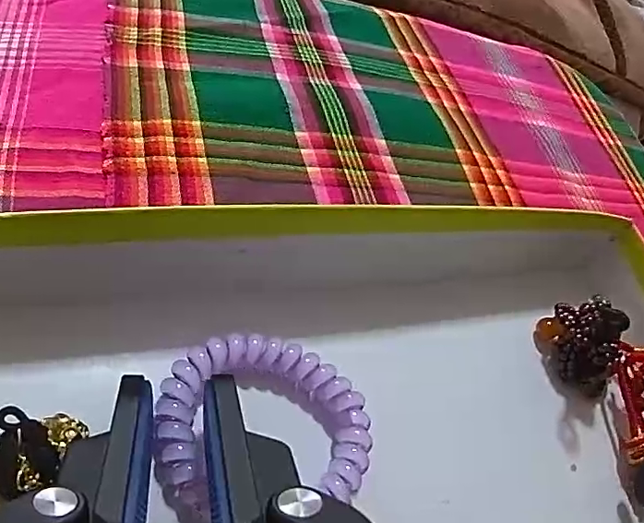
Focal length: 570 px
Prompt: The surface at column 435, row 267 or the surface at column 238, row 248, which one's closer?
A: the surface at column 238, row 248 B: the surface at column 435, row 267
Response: A

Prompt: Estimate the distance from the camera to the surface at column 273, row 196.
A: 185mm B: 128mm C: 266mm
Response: A

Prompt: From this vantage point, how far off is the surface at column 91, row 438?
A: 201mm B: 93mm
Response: B

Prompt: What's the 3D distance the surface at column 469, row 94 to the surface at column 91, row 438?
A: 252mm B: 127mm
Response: A

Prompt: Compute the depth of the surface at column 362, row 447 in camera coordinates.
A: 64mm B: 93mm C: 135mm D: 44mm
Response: C

